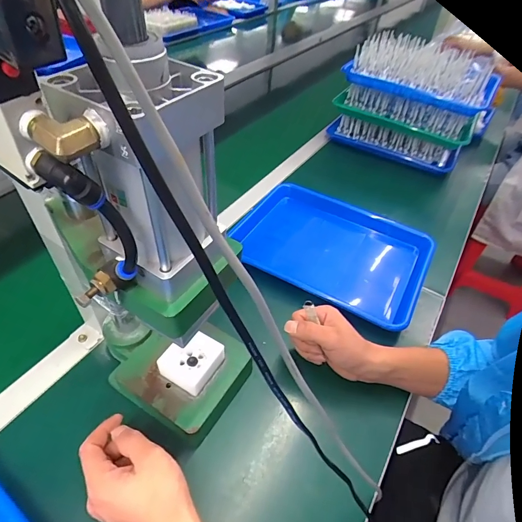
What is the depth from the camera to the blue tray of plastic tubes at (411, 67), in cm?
83.6
